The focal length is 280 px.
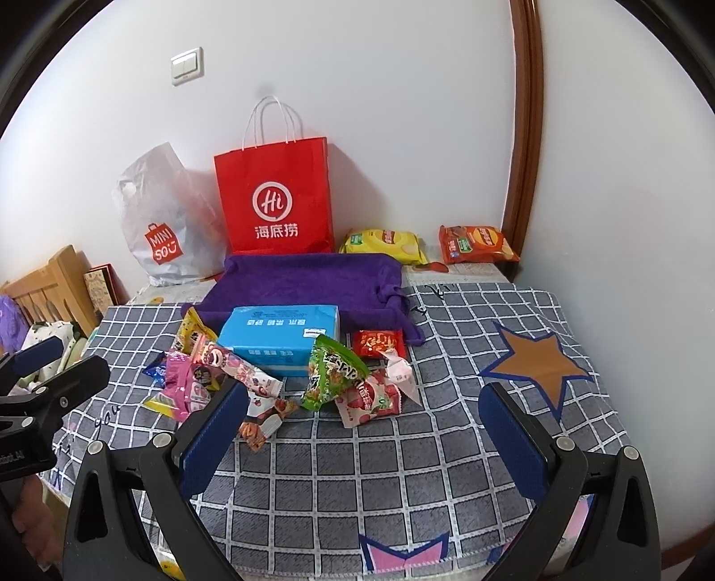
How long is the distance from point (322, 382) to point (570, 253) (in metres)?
0.55

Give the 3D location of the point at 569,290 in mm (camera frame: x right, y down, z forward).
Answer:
(437, -28, 470)

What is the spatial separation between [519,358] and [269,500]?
0.36m

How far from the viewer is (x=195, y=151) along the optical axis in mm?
494

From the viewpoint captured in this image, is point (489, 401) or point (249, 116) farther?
point (249, 116)

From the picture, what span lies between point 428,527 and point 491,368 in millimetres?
221

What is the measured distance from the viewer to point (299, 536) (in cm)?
17.5

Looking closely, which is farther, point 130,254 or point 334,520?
point 130,254

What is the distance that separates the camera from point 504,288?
0.50 metres

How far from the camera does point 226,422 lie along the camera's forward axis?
0.08 meters

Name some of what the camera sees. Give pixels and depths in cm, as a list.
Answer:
- green packet [333, 373]: 27.4 cm
- small red packet [378, 343]: 36.3 cm
- blue box [282, 338]: 31.7 cm
- strawberry packet [369, 398]: 29.2 cm

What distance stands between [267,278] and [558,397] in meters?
0.55

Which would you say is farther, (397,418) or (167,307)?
(167,307)

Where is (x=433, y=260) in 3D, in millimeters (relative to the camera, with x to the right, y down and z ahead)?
(160, -100, 620)

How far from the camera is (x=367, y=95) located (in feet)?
1.54

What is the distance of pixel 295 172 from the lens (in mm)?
475

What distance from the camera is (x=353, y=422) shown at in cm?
27.7

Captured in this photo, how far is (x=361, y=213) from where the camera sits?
64.4 cm
